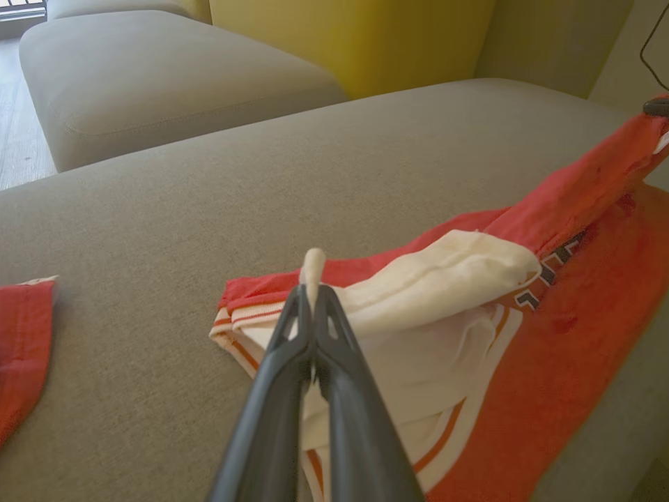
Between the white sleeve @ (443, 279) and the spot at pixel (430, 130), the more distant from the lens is the spot at pixel (430, 130).
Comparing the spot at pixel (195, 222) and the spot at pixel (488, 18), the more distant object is the spot at pixel (488, 18).
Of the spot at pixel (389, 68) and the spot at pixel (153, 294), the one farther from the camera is the spot at pixel (389, 68).
